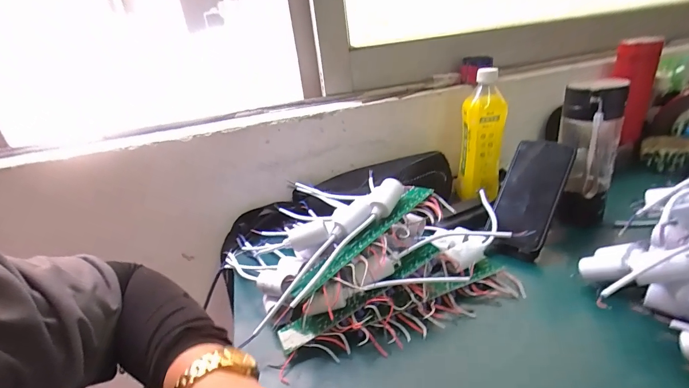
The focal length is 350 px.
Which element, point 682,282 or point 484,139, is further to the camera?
point 484,139

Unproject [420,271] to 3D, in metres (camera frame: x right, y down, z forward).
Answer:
(0.087, 0.089, 0.404)

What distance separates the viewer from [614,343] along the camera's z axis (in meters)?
0.339

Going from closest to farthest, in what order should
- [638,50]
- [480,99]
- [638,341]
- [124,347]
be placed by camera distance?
[124,347] → [638,341] → [480,99] → [638,50]

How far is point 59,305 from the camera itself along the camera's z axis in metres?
0.246

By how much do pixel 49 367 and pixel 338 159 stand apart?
1.537 feet

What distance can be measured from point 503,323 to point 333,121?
0.389m

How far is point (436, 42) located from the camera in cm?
68.2

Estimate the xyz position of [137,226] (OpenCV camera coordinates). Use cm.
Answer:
(-35.5, 5.5, 60.5)

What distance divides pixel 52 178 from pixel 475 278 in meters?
0.631

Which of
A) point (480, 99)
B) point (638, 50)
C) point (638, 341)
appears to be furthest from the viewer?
point (638, 50)

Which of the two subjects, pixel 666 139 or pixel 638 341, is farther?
pixel 666 139

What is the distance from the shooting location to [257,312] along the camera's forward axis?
1.490ft

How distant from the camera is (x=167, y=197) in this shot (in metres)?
0.602

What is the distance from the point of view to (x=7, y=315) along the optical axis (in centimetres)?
21.2

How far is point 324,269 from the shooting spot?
1.252ft

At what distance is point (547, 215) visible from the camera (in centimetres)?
45.7

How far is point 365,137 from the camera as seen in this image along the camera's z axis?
62.6 cm

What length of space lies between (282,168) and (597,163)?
47.0 centimetres

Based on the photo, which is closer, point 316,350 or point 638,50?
point 316,350

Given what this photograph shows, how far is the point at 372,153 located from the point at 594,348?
0.415 m

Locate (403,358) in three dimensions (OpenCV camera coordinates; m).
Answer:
(0.062, 0.171, 0.367)

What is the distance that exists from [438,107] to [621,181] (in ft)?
1.171
